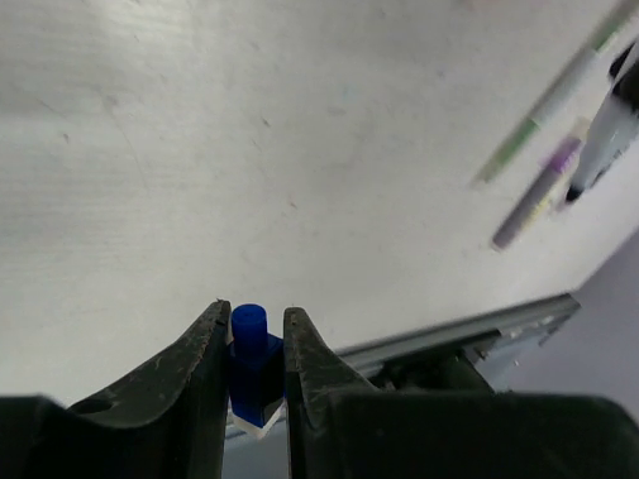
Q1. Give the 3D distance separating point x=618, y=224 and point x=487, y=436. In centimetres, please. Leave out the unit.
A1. 63.7

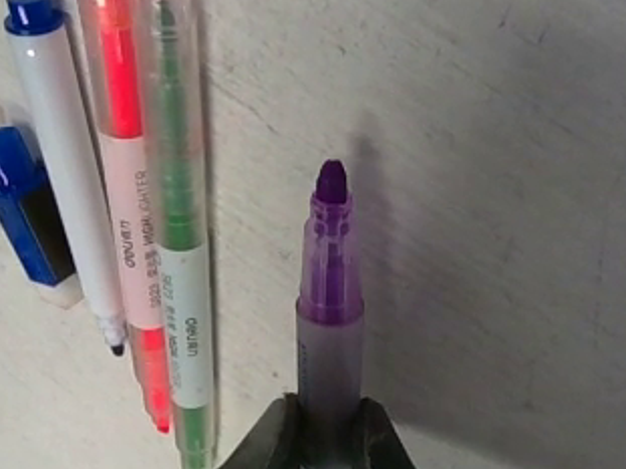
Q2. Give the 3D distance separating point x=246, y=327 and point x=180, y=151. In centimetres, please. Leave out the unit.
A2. 4.4

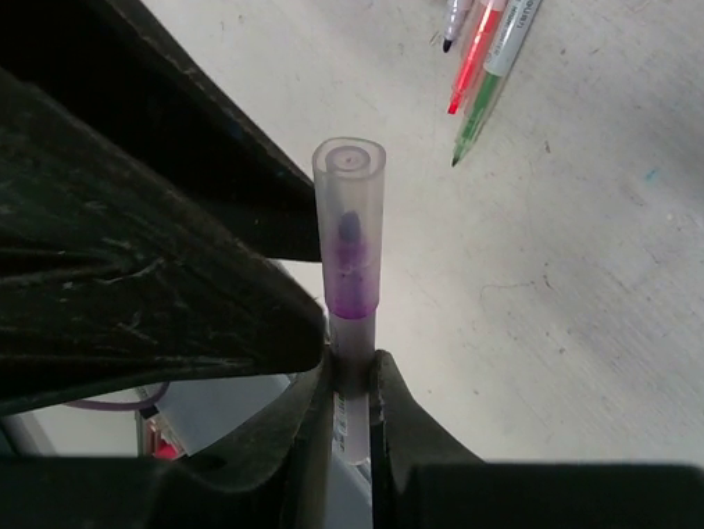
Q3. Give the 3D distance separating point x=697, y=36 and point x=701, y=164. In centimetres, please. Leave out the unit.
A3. 3.8

